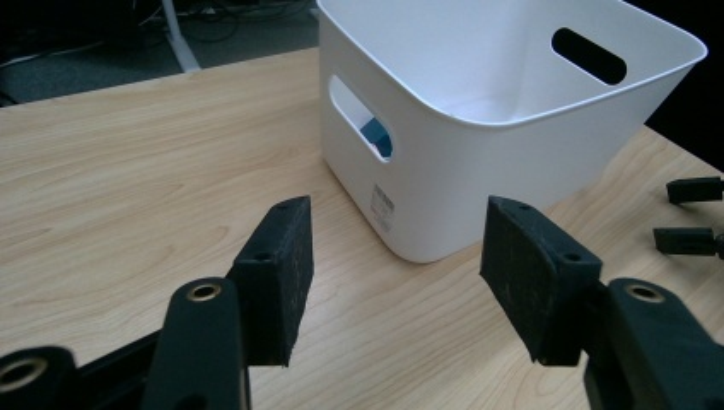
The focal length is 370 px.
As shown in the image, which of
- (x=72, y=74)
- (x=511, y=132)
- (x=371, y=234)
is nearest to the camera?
(x=511, y=132)

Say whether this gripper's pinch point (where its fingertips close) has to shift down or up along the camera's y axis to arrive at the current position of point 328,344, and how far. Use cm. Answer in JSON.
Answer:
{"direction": "down", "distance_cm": 8.6}

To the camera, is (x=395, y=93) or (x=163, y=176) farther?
(x=163, y=176)

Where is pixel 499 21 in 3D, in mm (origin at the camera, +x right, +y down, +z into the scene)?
(141, -189, 378)

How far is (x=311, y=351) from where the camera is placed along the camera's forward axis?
0.807ft

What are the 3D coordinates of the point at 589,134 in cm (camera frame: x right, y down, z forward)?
(15.3, -4.8, 24.8)

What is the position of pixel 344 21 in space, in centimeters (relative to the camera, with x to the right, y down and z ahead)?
(-1.4, -14.4, 28.9)

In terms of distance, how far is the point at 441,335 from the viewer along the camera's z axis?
263 millimetres

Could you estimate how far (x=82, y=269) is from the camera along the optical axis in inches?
10.42

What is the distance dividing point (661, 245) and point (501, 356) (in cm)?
19.5

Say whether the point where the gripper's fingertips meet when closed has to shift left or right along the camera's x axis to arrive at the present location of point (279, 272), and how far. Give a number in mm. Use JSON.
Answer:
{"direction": "left", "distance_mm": 26}

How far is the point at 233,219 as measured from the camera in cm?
30.7

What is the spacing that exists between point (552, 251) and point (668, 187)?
1.336 ft

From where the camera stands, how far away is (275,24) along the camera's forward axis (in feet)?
6.171

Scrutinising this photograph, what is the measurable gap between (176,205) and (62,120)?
0.168 m

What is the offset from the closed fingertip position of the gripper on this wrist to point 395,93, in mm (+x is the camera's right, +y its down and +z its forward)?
(8, -68, 86)

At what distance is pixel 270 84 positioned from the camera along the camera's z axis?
0.436m

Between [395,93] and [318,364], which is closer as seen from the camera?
[395,93]

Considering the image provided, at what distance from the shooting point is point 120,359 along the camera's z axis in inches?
2.41

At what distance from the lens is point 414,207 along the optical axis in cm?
23.9

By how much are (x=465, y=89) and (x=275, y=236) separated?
0.399 m

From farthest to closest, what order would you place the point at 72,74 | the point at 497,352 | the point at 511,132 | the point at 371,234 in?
1. the point at 72,74
2. the point at 371,234
3. the point at 497,352
4. the point at 511,132

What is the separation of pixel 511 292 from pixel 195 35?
2.014 metres

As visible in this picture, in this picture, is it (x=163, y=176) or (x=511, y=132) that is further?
(x=163, y=176)

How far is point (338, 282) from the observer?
281 millimetres

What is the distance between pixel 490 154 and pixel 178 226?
0.796ft

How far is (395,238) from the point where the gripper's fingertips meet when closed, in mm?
161
